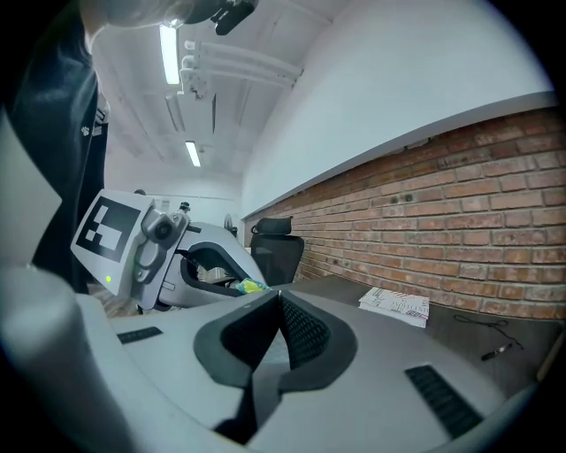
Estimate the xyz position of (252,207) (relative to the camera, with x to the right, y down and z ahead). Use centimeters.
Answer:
(-62.9, -36.2, 270.0)

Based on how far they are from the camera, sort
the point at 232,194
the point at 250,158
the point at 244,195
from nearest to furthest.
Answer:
the point at 250,158
the point at 244,195
the point at 232,194

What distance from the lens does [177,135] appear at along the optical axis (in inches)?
85.87

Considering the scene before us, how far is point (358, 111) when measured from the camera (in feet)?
1.71

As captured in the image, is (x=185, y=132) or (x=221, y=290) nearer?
(x=221, y=290)

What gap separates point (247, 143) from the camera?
2822mm

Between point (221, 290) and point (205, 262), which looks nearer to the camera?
point (221, 290)

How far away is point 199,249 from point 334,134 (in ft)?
2.98

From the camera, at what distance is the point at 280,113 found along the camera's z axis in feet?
4.92

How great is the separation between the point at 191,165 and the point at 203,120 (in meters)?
2.34

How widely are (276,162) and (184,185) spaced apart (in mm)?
3609

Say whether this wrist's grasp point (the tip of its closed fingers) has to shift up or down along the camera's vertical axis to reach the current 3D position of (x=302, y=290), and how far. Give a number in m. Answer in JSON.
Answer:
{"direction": "down", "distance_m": 0.273}

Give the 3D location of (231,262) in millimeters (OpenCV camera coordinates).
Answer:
(-55, 39, 134)

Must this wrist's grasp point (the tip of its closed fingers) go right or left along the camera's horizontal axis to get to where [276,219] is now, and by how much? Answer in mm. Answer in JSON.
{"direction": "left", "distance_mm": 47}

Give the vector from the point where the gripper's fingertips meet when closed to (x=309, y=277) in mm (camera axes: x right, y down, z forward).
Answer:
(236, 409, 1020)

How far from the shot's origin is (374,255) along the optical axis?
61.3 cm

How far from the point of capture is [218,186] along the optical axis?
394.8 cm

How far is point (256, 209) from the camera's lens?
8.000 ft

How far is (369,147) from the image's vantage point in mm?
507

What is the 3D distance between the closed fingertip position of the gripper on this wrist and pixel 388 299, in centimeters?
55.0

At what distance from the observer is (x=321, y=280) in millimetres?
743

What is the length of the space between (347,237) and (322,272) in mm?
354

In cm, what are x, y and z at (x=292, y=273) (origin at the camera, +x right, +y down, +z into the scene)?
(6.5, 34.4, 91.3)

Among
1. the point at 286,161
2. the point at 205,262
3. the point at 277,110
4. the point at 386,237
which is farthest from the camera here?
the point at 277,110

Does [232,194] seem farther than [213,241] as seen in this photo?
Yes

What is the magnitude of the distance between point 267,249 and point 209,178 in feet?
12.82

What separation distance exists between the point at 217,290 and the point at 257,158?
109.57 inches
